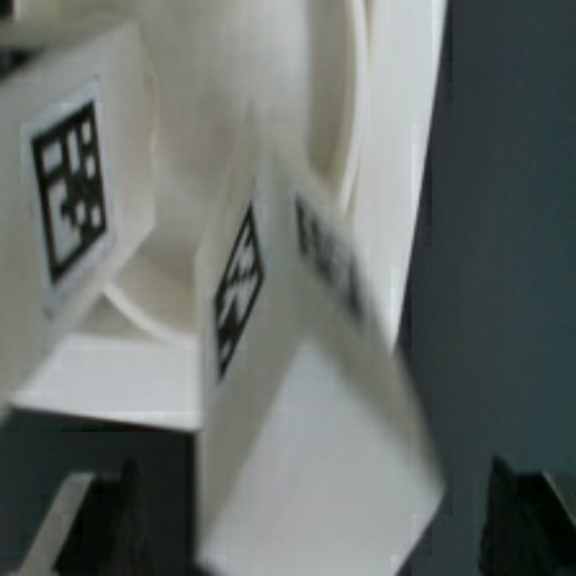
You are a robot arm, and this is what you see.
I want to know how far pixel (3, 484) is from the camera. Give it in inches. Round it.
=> Its depth is about 8 in.
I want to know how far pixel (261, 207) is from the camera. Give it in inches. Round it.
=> Its depth is about 4 in.
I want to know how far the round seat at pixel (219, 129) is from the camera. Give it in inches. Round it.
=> Its depth is about 6 in.
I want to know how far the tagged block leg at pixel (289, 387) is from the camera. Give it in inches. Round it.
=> Its depth is about 3 in.
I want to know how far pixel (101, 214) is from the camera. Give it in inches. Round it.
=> Its depth is about 4 in.
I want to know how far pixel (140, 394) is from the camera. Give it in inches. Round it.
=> Its depth is about 6 in.
